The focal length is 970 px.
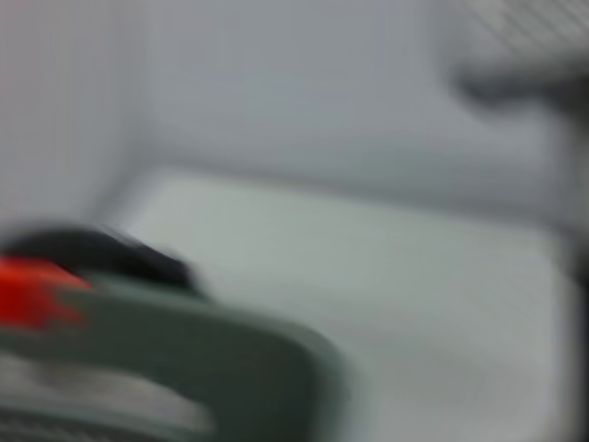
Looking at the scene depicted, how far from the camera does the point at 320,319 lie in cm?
69.3

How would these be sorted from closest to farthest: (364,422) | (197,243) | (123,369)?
(123,369), (364,422), (197,243)

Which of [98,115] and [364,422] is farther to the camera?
[98,115]

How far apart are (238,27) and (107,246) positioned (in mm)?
360

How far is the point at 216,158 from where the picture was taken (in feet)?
2.990

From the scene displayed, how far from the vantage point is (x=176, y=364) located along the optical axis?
37.3cm

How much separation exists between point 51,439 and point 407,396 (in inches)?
10.90

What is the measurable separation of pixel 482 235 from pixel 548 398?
0.207 meters

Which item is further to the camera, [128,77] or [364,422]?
[128,77]

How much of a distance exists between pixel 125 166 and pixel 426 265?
0.308 metres

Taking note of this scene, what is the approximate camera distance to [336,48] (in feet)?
2.746

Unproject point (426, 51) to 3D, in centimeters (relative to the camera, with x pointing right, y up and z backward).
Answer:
(10.9, 14.0, -82.2)

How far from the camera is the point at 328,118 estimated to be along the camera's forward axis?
2.848 feet

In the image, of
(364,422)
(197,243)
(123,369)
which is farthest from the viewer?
(197,243)

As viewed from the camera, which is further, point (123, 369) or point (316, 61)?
point (316, 61)

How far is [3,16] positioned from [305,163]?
1.061 feet

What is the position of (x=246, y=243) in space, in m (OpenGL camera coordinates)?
(-0.039, -0.018, -0.784)

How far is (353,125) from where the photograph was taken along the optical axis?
866mm

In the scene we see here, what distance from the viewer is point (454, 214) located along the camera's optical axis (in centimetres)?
83.8

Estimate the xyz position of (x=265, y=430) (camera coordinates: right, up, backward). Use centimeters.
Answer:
(-1.1, -8.0, -37.1)

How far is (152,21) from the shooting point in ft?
2.825

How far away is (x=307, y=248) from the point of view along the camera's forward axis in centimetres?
78.0

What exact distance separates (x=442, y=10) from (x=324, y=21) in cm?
9.7
